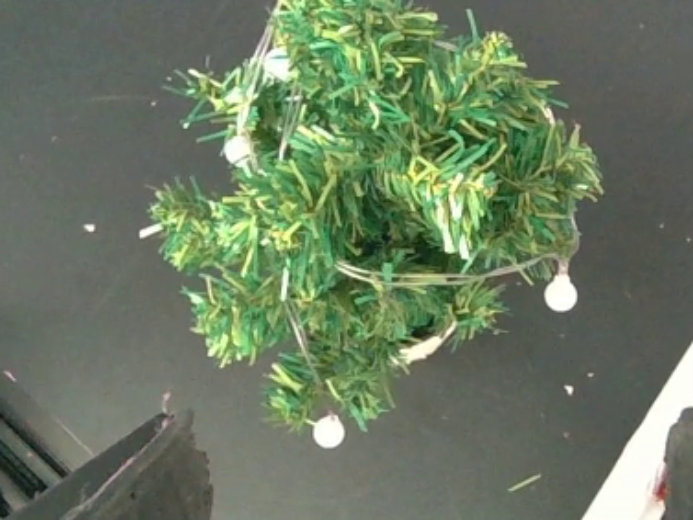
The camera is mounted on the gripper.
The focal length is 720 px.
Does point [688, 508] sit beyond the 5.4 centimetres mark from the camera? yes
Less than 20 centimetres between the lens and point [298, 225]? no
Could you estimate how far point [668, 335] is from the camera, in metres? Approximately 0.48 metres.
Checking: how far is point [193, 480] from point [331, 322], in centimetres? The distance is about 21 centimetres.
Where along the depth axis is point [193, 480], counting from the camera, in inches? Depth: 4 inches.
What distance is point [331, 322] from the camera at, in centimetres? The depth is 30 centimetres.
